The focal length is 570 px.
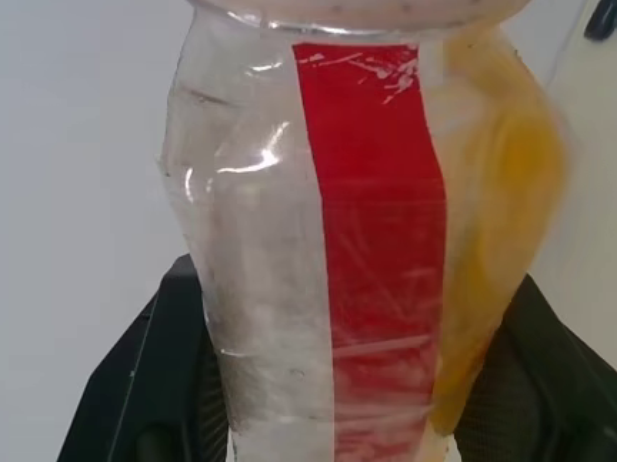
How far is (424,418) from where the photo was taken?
72 millimetres

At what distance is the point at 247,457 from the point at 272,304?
1.15 inches

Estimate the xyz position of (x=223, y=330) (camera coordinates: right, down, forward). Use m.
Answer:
(-0.010, 0.012, 0.069)

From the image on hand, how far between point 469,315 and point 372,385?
14 millimetres

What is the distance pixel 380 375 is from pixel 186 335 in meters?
0.023

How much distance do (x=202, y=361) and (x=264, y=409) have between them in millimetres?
14

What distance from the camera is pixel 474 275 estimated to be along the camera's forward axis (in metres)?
0.062

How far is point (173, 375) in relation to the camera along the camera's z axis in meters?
0.061

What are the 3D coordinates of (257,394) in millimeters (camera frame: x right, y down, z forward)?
(-6, 21, 72)

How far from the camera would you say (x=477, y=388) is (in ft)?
0.233

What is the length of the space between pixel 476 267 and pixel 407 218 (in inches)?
0.42

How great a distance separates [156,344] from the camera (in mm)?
64

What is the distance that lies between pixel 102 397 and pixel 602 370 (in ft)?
0.185

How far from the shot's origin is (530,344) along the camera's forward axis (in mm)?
64

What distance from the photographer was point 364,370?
6.6 centimetres

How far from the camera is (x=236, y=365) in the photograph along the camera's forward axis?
0.071 meters

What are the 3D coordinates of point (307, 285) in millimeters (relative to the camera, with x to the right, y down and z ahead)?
(0, 6, 61)

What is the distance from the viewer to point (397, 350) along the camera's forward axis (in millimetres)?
64
